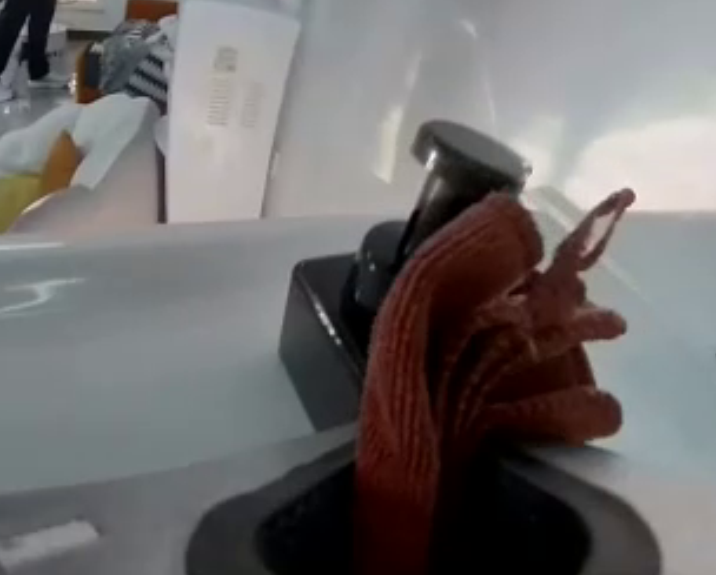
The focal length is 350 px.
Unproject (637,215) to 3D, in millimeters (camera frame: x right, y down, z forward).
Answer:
(248, -61, 253)

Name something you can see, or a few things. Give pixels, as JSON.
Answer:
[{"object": "cloth", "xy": [474, 361]}]

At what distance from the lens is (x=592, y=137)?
27.6 cm

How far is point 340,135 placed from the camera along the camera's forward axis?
27.52 inches

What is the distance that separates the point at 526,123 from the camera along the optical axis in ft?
1.100

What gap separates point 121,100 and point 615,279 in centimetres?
134.6

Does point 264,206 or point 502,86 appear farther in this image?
point 264,206

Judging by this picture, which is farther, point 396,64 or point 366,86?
point 366,86

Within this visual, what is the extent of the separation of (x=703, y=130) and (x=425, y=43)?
401 millimetres

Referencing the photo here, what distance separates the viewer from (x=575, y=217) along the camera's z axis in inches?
12.07

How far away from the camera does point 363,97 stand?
0.610m

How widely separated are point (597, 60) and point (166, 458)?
1.428 feet

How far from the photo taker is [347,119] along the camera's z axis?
2.195 ft

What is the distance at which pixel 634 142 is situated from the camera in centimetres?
24.1

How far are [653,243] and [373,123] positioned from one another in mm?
491

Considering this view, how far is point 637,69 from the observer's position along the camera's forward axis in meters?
0.221

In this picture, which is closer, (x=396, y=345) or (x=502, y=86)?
(x=396, y=345)

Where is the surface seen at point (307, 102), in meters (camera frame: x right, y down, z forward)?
(-0.137, -0.455, 0.820)
